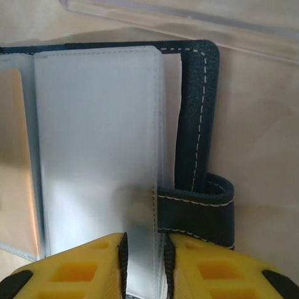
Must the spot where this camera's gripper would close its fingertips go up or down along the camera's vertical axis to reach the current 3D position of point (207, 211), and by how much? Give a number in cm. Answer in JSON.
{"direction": "up", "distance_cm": 1.7}

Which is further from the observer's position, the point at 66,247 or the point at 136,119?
the point at 66,247

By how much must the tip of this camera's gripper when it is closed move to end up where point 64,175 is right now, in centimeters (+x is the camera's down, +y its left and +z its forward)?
(-2.6, 3.3, 0.3)

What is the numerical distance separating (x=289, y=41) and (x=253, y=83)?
0.045 feet

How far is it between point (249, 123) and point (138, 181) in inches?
1.57

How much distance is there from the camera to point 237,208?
0.270 feet

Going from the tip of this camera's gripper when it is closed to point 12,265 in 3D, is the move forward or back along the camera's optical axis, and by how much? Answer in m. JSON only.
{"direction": "forward", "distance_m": 0.053}

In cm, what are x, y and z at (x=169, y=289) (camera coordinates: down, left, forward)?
(5.0, -0.7, 8.7)

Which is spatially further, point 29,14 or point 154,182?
point 29,14

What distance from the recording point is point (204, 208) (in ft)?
0.248

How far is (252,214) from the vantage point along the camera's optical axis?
8.0 centimetres

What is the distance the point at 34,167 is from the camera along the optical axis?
0.105 meters

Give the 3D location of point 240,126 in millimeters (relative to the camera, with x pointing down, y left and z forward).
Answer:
(-7, -28, 77)

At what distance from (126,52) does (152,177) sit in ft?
0.133

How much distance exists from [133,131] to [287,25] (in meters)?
0.053

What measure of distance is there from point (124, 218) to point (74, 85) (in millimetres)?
51

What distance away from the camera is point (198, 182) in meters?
0.082

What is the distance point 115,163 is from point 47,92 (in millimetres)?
40

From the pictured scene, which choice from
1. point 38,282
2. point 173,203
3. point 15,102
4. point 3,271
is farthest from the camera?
point 3,271

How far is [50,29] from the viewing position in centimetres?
10.3

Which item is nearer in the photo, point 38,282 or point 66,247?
point 38,282

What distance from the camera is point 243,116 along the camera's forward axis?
76mm

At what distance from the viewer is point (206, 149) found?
0.079 metres

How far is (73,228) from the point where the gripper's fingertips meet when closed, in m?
0.031

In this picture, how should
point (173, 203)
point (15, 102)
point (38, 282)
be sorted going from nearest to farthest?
point (38, 282)
point (173, 203)
point (15, 102)

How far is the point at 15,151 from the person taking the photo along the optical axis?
0.106 meters

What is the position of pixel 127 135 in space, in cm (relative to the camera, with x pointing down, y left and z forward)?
(-0.5, 0.7, 8.0)
